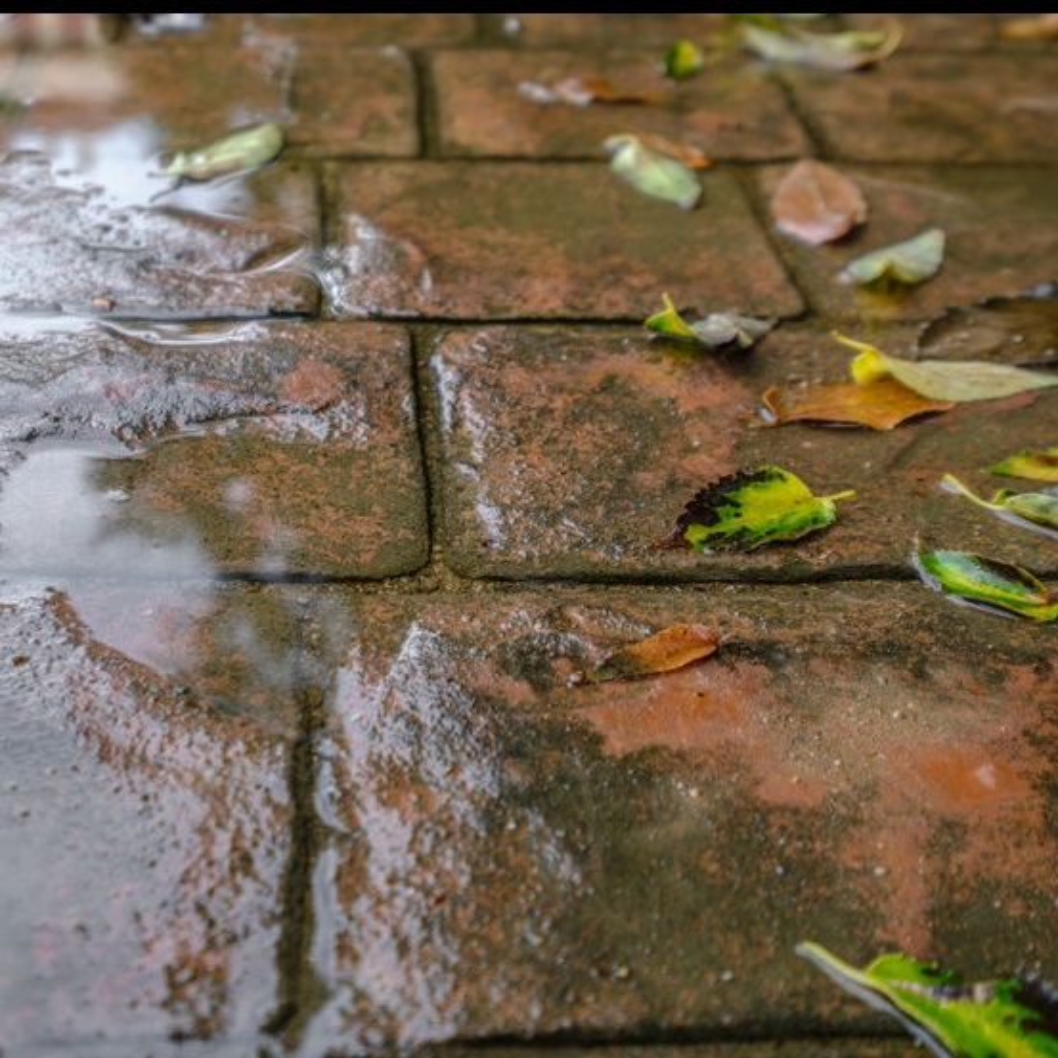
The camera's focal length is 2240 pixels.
The scene depth at the brown dried leaf seen at 848,404 is 32.8 in.
Comparing how far the small leaf fragment seen at 750,511 and the wet paving stone seen at 542,245 are from the camera, the farther is the wet paving stone.
From the viewpoint of this photo, pixel 282,75 is 41.8 in away.
The camera sees pixel 586,791 at a depth of 26.8 in.
The distance between the lens and pixel 454,762 is 27.0 in.
By my estimate, pixel 39,611 is 28.4 in from the camera.
